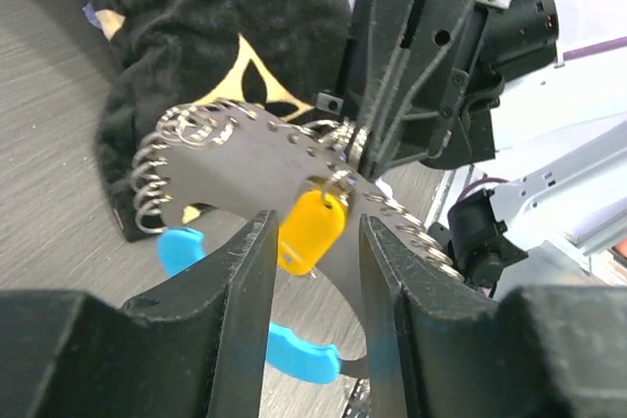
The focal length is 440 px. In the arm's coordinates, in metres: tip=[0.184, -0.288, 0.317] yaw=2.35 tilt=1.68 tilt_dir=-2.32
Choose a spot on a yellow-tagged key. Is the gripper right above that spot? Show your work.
Yellow-tagged key: at (309, 225)
Where the gripper would land: below the picture
Offset right in the picture ≈ 0.006 m
Offset up in the picture ≈ 0.016 m
Picture right, in the arm's axes = (cos(yaw), sin(yaw)) = (cos(2.35), sin(2.35)) = (-0.703, 0.711)
Picture up, in the arm's axes = (-sin(yaw), cos(yaw)) = (-0.711, -0.703)
Move = offset right × picture right + offset up × picture up = 0.006 × (-0.703, 0.711) + 0.016 × (-0.711, -0.703) = (-0.016, -0.007) m
Target = tip + move = (0.184, -0.288) + (-0.016, -0.007) = (0.168, -0.295) m
Length of the move = √((-0.016)² + (-0.007)²) = 0.017 m
Lined up (within 0.02 m)? 0.017 < 0.02, so yes
